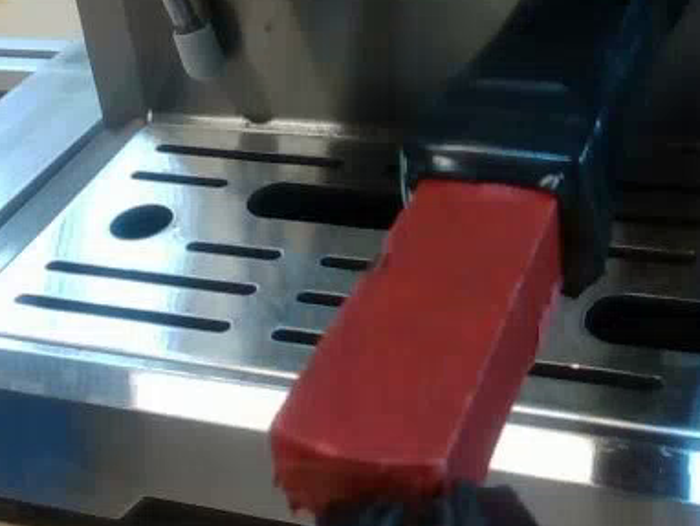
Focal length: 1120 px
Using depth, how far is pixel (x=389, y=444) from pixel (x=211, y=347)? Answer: Approx. 16.7 centimeters.
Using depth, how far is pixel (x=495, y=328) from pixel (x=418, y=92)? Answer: Approx. 21.5 centimeters.
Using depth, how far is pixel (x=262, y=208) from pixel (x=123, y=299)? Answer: Approx. 5.8 centimeters.
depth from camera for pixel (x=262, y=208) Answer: Approx. 34.3 centimeters.
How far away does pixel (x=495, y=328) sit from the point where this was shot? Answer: Approx. 13.2 centimeters.
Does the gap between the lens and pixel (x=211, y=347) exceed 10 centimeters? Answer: Yep.
